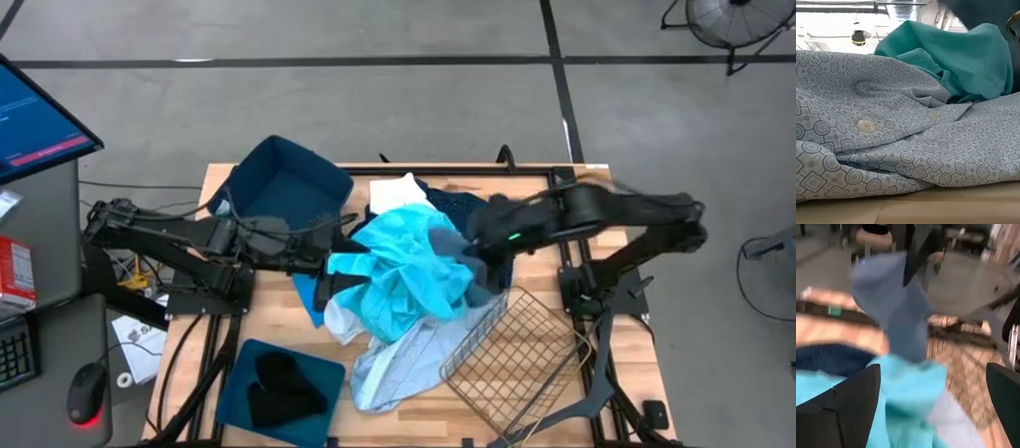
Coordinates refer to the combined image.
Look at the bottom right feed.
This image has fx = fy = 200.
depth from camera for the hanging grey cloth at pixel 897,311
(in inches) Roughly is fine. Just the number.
10
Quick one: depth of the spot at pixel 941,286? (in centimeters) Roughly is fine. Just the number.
328
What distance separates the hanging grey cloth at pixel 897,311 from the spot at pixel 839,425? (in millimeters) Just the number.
199
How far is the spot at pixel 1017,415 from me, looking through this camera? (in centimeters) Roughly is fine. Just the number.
8
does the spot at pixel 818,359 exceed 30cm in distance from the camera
yes
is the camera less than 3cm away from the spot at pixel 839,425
no
